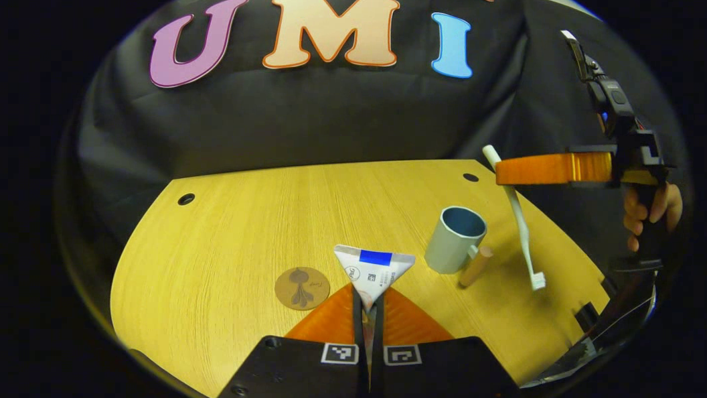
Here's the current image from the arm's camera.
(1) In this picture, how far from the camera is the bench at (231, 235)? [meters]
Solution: Around 0.324 m.
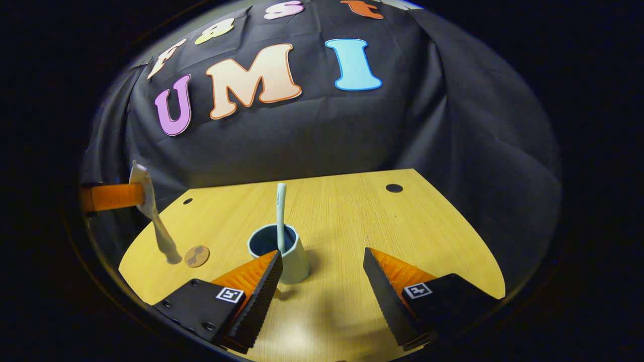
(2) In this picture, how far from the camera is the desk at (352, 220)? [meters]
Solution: Around 0.361 m.
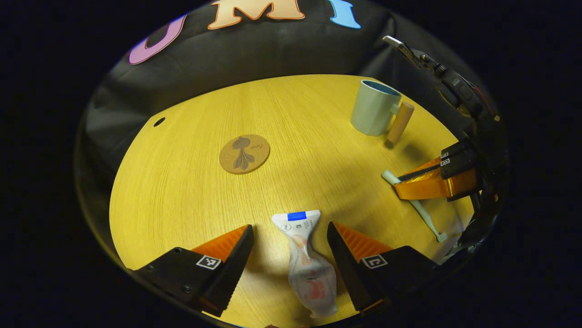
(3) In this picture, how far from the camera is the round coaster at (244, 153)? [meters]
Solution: Around 0.187 m.
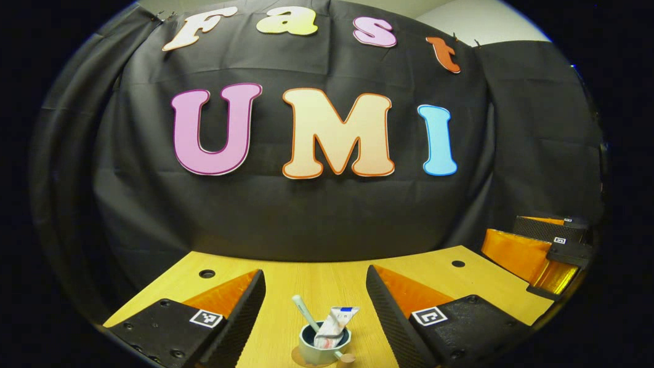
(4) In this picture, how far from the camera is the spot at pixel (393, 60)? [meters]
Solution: Around 0.573 m.
